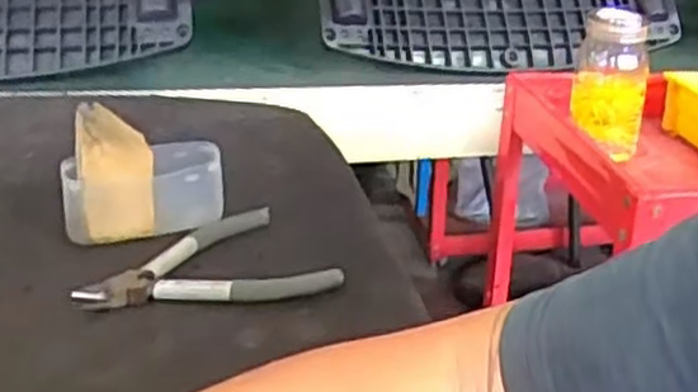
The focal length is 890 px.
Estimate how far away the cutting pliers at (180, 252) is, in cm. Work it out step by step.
Opposite edges: (73, 302), (341, 269)
Physical size across the line of sight ≈ 16.8 cm
Size in pixels = √((341 - 73)² + (302 - 269)²) = 270 px
Distance from the camera = focal length × physical size / size in pixels = 890 × 16.8 / 270 = 55.4 cm
